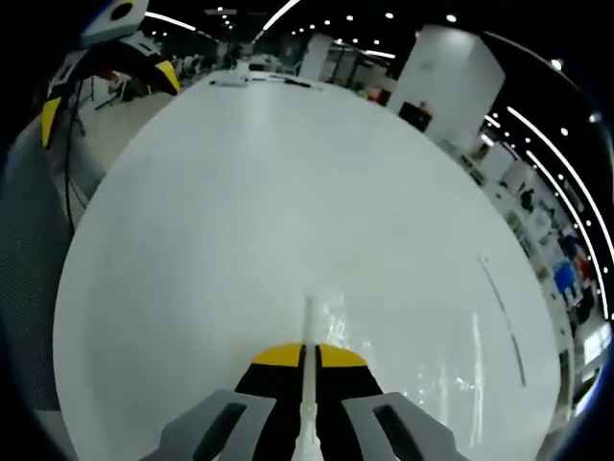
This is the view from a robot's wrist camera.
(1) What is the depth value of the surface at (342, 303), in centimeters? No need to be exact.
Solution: 15 cm.
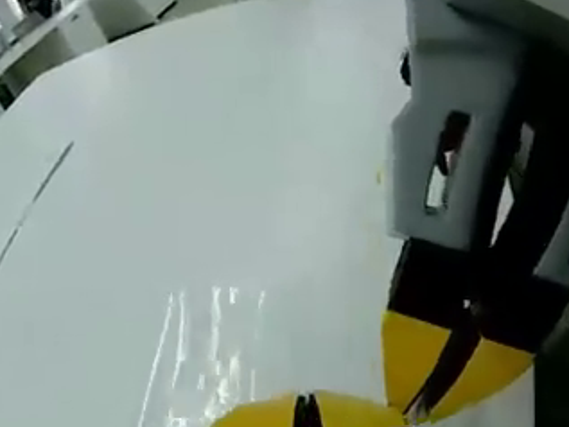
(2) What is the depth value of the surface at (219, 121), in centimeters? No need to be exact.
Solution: 43 cm.
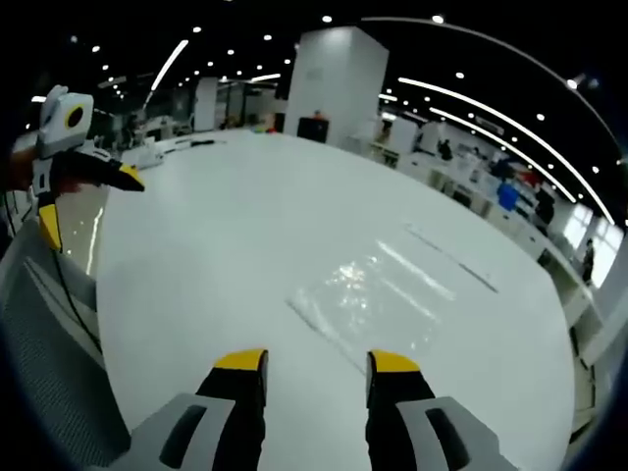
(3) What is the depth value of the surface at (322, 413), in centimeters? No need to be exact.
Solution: 14 cm.
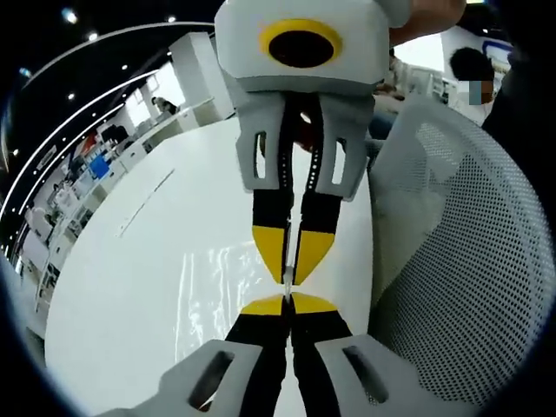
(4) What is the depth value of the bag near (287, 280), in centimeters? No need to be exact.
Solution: 12 cm.
